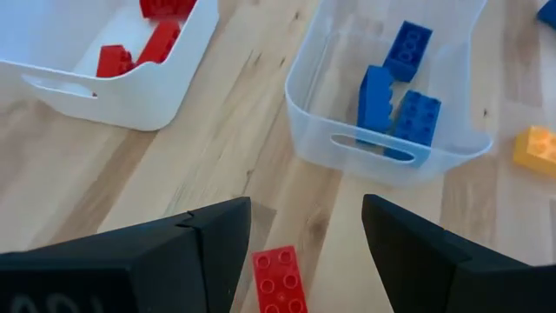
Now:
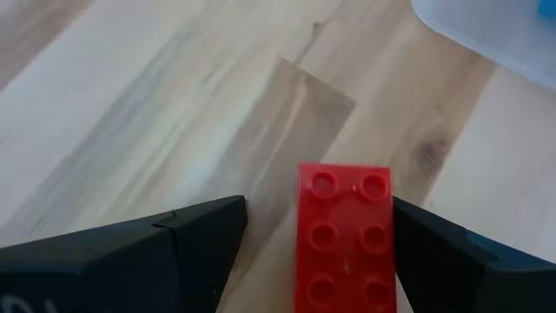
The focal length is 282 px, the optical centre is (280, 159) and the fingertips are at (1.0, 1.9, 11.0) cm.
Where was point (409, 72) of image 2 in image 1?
[300, 187]
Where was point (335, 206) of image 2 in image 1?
[270, 270]
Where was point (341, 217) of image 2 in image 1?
[273, 275]
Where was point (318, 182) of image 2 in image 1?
[261, 261]
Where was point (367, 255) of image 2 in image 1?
[288, 289]
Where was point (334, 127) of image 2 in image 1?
[267, 228]
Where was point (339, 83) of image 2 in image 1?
[265, 202]
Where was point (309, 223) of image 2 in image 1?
[260, 281]
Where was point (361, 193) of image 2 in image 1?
[280, 261]
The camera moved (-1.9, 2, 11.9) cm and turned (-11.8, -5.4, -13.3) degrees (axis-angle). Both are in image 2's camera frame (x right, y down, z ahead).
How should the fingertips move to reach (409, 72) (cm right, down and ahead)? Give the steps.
Same point in image 1: (300, 187)
Lens distortion: small
Corrected for the turn = (300, 187) rotated by (11.8, 5.4, 13.3) degrees = (326, 136)
Shift in x = 326 − 409 = -83 px
Pixels from centre = 326 − 280 = 46 px
Depth = (focal length × move right − pixels from centre × move ahead) / shift = (282 × (-1.9) − 46 × 11.9) / (-83) = (-535.8 − 547.4) / (-83) = -1083.2 / (-83) = 13.1 cm
Right of the camera = (x − centre x) × depth / focal length = (409 − 280) × 13.1 / 282 = 6.0 cm
Down from the camera = (y − centre y) × depth / focal length = (72 − 159) × 13.1 / 282 = -4.0 cm
From the fingertips = (right, down, depth) − fingertips = (6.0, -4.0, 13.1) − (1.0, 1.9, 11.0) = (5.0, -5.9, 2.1) cm
Is that point where the fingertips would close? no
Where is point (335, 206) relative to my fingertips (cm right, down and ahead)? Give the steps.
Same point in image 1: (270, 270)
Lens distortion: small
Corrected for the turn = (270, 270) rotated by (11.8, 5.4, 13.3) degrees = (279, 205)
Shift in x = 279 − 335 = -56 px
Pixels from centre = 279 − 280 = -1 px
Depth = (focal length × move right − pixels from centre × move ahead) / shift = (282 × (-1.9) − (-1) × 11.9) / (-56) = (-535.8 − (-11.9)) / (-56) = -523.9 / (-56) = 9.4 cm
Right of the camera = (x − centre x) × depth / focal length = (335 − 280) × 9.4 / 282 = 1.8 cm
Down from the camera = (y − centre y) × depth / focal length = (206 − 159) × 9.4 / 282 = 1.6 cm
From the fingertips = (right, down, depth) − fingertips = (1.8, 1.6, 9.4) − (1.0, 1.9, 11.0) = (0.8, -0.3, -1.6) cm
Is that point where the fingertips would close? yes
